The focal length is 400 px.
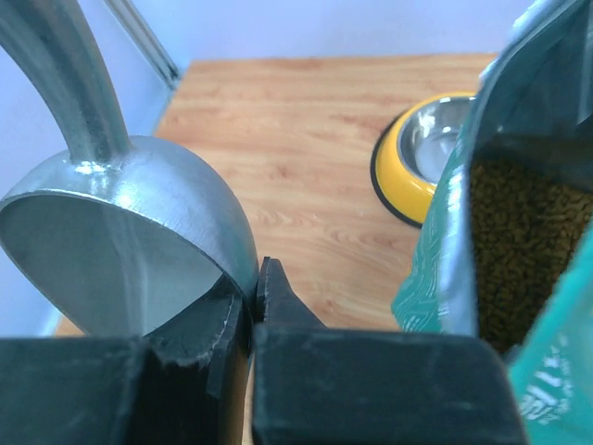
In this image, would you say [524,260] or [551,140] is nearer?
[551,140]

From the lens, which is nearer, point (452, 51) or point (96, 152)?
point (96, 152)

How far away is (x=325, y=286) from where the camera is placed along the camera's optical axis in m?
0.515

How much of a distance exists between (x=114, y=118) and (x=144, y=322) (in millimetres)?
99

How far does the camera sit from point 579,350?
18.5 centimetres

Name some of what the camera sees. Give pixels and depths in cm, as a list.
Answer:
- pet food (526, 240): 28.8 cm

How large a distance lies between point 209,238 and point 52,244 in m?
0.067

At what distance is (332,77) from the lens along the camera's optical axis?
676 mm

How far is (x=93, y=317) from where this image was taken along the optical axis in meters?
0.151

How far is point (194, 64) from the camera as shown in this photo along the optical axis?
80.1 cm

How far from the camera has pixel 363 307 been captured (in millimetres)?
490

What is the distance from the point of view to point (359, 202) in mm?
556

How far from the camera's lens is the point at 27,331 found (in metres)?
0.634

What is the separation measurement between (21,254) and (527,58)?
21.2 centimetres

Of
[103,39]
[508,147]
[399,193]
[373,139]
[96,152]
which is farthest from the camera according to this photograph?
[103,39]

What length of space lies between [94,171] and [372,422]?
0.279 ft

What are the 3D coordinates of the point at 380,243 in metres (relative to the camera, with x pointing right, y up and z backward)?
(0.107, -0.027, -0.521)

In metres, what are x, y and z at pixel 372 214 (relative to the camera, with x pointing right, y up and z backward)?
(0.100, 0.011, -0.542)
